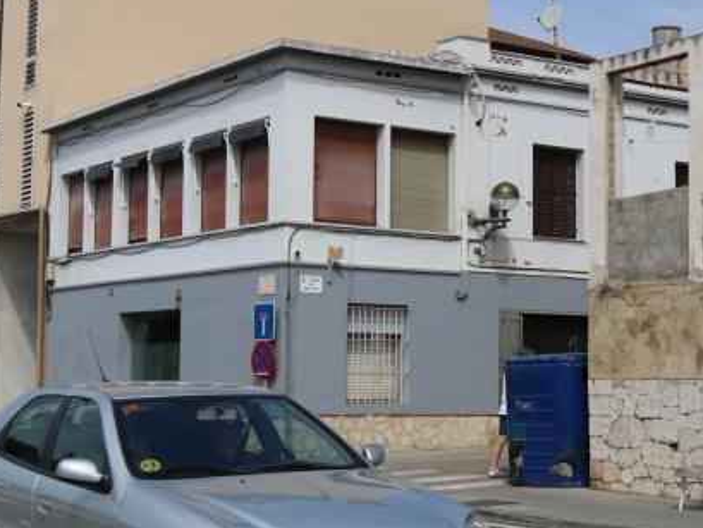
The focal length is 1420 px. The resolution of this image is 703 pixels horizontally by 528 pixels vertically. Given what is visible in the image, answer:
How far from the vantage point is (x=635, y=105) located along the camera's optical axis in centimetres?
3004

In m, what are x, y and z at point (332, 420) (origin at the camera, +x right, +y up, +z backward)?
(-0.34, -2.84, -25.92)

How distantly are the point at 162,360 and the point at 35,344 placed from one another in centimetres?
831

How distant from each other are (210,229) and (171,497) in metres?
21.8

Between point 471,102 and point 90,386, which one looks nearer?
point 90,386

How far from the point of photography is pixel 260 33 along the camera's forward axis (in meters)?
35.8

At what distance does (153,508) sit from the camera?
286 inches

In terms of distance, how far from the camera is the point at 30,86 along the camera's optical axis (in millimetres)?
35687

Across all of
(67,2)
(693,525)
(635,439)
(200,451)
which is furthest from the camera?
(67,2)

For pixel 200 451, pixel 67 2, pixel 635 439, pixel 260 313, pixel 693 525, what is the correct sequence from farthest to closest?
pixel 67 2
pixel 260 313
pixel 635 439
pixel 693 525
pixel 200 451

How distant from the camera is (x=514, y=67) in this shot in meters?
28.7

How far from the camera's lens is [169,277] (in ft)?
98.1

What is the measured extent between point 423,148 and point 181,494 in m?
21.1

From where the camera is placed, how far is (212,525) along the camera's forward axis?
22.6 ft

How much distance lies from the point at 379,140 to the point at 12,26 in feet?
46.1

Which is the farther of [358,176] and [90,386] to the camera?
[358,176]

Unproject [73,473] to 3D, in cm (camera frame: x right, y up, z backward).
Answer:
(-150, -113, -774)

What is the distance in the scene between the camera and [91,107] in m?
32.9

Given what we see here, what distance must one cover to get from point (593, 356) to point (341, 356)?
7.85 m

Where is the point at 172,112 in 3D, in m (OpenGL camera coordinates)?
(-3.77, 3.20, -30.06)

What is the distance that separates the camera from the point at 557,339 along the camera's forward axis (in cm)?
2956

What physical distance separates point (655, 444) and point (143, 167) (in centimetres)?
1622
